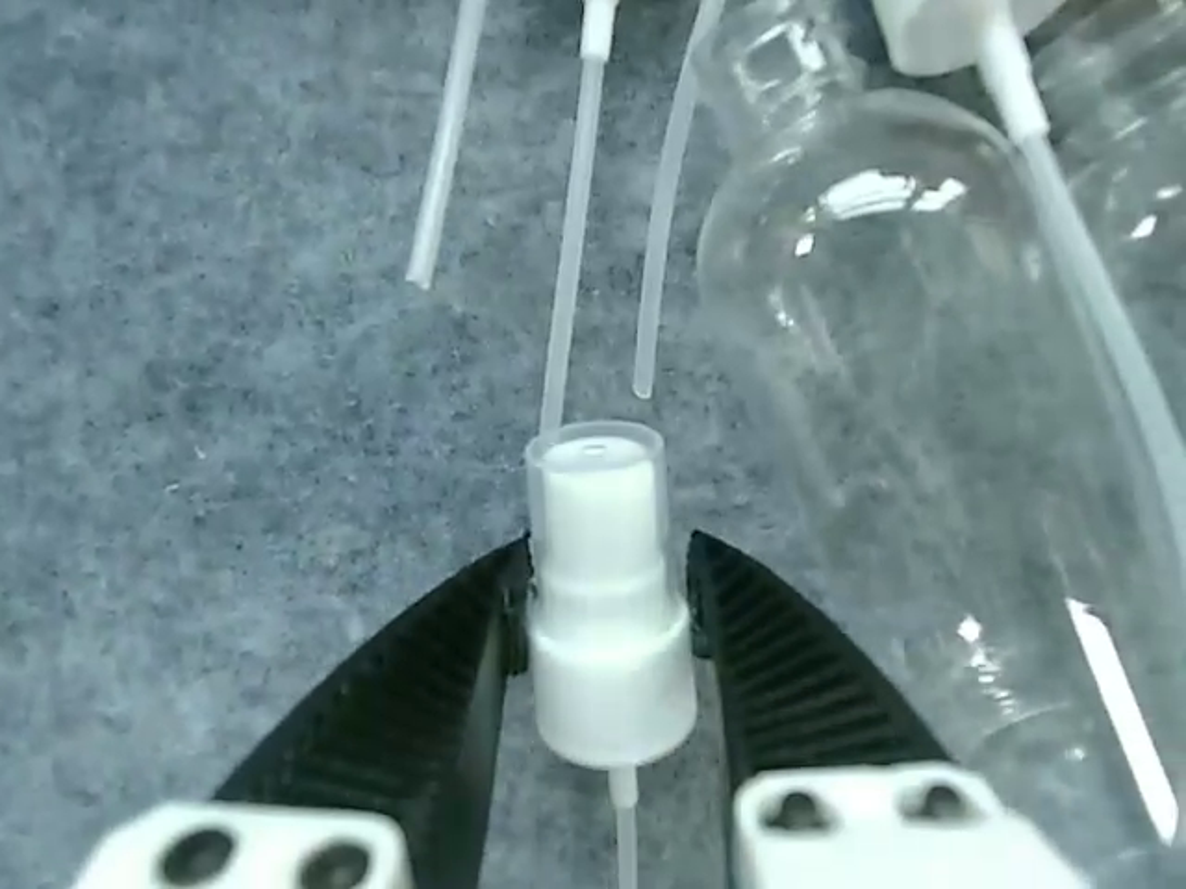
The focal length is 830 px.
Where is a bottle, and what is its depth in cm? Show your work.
Position in the image: (912, 356)
Edge pixels: (805, 512), (1107, 375)
Span in the image = sqrt((1107 - 805)^2 + (512 - 375)^2) = 332 px
Actual span ≈ 4.8 cm
Distance = focal length * actual span / span in the image = 830 * 4.8 / 332 = 12.0 cm
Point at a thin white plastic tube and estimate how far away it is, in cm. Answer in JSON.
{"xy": [454, 82], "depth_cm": 13.0}
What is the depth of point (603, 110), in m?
0.129
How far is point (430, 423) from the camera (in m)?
0.136
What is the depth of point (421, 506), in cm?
13.8
